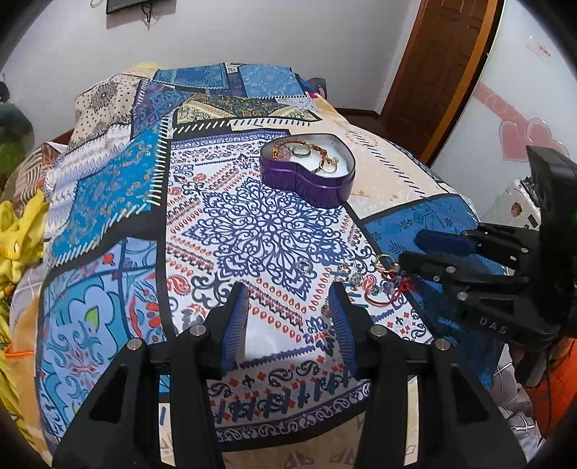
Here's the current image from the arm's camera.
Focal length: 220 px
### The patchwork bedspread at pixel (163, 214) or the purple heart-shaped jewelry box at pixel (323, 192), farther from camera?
The purple heart-shaped jewelry box.

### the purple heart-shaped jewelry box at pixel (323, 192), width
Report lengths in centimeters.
Roughly 9.3 centimeters.

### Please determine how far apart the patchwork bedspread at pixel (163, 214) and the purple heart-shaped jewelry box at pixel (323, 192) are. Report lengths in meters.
Roughly 0.142 meters.

